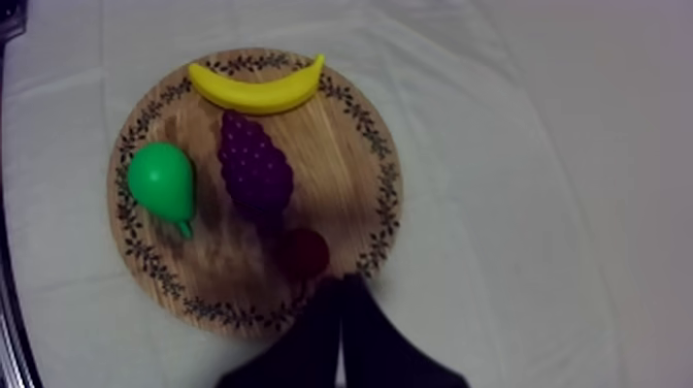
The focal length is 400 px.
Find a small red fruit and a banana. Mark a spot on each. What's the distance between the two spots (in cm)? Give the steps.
Small red fruit: at (301, 258), depth ≈ 34.5 cm
Banana: at (270, 97), depth ≈ 38.3 cm
Offset across the image ≈ 15.6 cm
Depth offset = 38.3 - 34.5 = 3.8 cm
Straight-line distance = sqrt(offset across the image^2 + depth offset^2) = sqrt(15.6^2 + 3.8^2) = 16.1 cm
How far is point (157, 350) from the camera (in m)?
0.329
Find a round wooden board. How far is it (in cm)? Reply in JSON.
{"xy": [207, 275], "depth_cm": 35.5}
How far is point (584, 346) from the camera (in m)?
0.436
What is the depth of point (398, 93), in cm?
45.2
